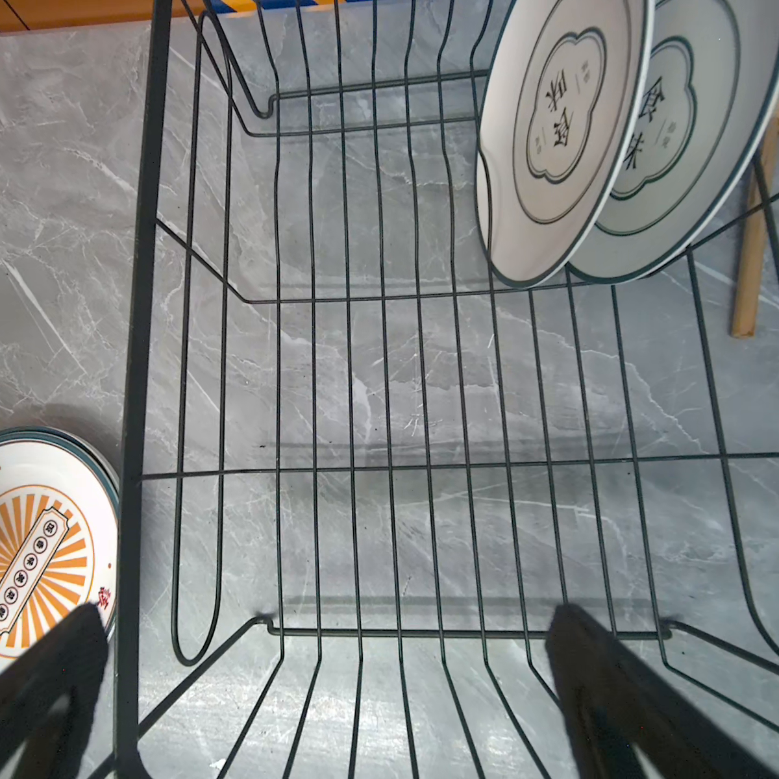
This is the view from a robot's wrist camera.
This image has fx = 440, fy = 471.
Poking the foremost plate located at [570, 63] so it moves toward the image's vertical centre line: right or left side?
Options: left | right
right
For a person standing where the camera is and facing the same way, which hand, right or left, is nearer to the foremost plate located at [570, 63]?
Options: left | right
right
